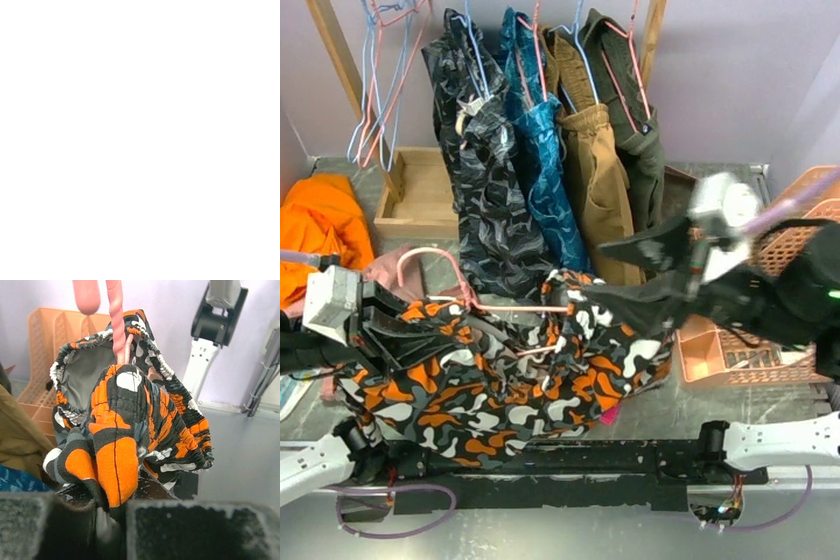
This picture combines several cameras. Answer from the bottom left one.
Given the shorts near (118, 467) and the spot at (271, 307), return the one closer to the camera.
the shorts near (118, 467)

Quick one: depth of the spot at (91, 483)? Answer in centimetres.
~8.5cm

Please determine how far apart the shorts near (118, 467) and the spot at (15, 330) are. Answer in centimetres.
~95.7cm

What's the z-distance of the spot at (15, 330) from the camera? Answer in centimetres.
~86.8cm

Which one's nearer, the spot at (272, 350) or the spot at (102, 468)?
the spot at (102, 468)

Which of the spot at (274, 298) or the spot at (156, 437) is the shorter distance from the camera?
the spot at (156, 437)

